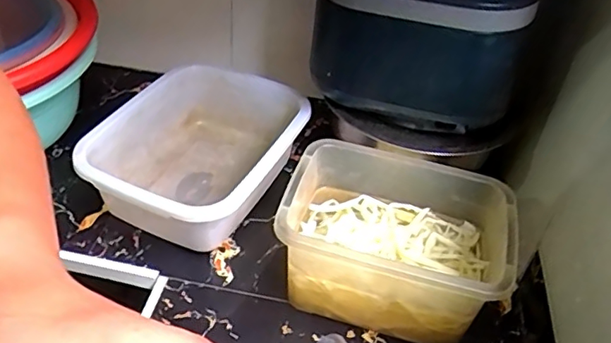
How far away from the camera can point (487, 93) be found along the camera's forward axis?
24.42 inches

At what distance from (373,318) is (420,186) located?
170mm

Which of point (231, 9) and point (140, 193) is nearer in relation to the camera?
point (140, 193)

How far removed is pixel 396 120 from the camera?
2.276 feet

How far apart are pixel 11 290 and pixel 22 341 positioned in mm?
25

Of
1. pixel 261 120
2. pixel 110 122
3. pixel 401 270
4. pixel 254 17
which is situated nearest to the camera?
pixel 401 270

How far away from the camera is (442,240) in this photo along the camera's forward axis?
65.5cm

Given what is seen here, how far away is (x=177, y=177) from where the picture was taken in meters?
0.88

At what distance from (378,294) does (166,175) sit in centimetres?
43.0

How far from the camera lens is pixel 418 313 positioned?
1.974 ft

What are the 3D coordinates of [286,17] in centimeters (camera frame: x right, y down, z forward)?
(-3.5, -27.9, 99.5)

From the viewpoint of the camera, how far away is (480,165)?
26.75 inches

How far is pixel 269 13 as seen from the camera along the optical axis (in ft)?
3.31

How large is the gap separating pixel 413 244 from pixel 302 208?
14.5 centimetres

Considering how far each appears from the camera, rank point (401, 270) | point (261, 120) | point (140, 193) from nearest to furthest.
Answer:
point (401, 270), point (140, 193), point (261, 120)

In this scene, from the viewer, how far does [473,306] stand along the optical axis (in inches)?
21.98

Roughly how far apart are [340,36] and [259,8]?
0.41 m

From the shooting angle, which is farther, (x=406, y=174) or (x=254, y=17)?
(x=254, y=17)

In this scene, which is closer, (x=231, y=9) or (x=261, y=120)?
(x=261, y=120)

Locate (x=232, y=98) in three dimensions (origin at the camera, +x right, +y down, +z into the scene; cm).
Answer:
(-11.9, -11.8, 88.9)

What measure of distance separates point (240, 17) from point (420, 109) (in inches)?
20.64

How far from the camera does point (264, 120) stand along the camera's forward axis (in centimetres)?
87.0

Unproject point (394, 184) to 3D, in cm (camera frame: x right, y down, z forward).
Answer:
(11.2, 1.7, 69.2)
